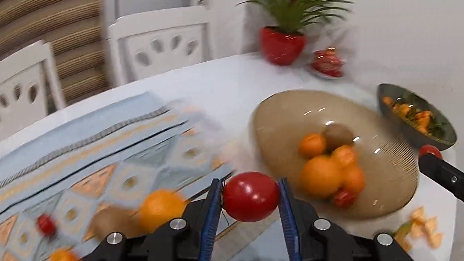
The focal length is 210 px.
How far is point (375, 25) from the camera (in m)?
0.519
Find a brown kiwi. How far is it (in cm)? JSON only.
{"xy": [337, 136], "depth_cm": 33.3}
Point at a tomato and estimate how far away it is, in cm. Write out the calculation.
Position in the image: (251, 193)
Edges: (251, 171), (251, 222)
Apparent span = 222 - 171 = 51 px
Real span ≈ 2.8 cm
Depth = focal length × real span / apparent span = 210 × 2.8 / 51 = 11.5 cm
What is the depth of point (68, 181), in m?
0.221
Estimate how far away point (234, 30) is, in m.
0.710
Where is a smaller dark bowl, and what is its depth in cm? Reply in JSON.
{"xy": [416, 139], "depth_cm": 35.6}
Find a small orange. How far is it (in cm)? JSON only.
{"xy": [320, 178], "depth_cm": 25.7}
